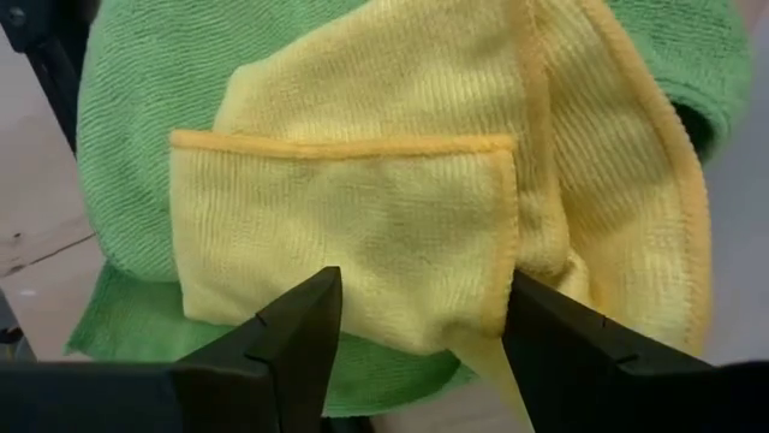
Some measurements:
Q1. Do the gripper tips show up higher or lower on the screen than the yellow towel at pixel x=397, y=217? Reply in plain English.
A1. In the picture, the gripper tips appear lower than the yellow towel at pixel x=397, y=217.

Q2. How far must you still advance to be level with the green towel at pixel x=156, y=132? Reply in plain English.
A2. About 2.2 inches along the axis.

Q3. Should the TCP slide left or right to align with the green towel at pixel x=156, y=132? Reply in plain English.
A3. Easy: left.

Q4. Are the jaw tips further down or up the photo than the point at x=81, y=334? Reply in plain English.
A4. In the photo, the jaw tips appear further up.

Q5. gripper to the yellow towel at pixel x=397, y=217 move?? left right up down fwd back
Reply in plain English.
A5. The fingertips need to go 0.3 inches left, 0.8 inches up and 0.1 inches forward.

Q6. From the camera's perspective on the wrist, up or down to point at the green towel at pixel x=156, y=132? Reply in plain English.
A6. That's a move up.

